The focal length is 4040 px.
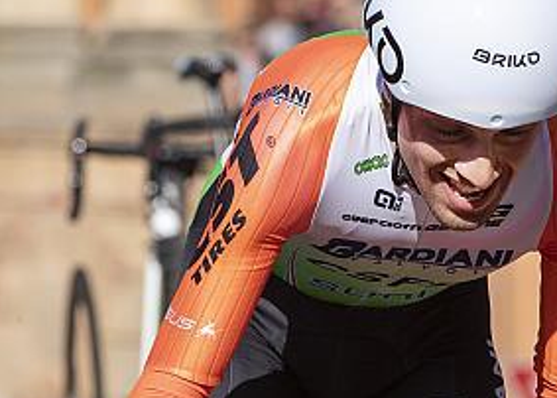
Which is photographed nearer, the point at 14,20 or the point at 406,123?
the point at 406,123

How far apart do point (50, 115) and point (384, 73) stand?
82.4 ft

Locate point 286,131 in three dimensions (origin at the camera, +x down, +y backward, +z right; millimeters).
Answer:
(-121, -7207, 14)

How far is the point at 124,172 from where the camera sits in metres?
30.3

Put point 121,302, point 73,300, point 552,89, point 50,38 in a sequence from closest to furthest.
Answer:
1. point 552,89
2. point 73,300
3. point 121,302
4. point 50,38

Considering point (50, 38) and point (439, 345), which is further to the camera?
point (50, 38)

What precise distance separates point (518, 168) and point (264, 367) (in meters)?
0.91

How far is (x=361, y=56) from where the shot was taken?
288 inches

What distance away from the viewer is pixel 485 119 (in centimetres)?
679

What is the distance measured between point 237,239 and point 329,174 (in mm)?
206

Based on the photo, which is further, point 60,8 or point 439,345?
point 60,8

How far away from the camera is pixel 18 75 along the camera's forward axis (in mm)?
32896

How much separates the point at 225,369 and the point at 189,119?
15.2ft

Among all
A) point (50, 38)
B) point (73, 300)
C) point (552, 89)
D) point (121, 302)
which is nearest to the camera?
point (552, 89)

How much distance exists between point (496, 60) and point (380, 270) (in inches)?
34.7

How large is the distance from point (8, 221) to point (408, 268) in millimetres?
22833

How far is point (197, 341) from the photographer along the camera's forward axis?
720 cm

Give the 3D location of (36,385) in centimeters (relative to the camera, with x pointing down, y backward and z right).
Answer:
(90, -1952, -117)

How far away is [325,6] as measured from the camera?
2397cm

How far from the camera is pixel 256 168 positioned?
23.6 feet

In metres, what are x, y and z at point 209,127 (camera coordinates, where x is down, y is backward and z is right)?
(-0.21, -11.58, -0.20)

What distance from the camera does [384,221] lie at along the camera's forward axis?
730 centimetres

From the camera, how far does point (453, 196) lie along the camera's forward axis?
6953mm
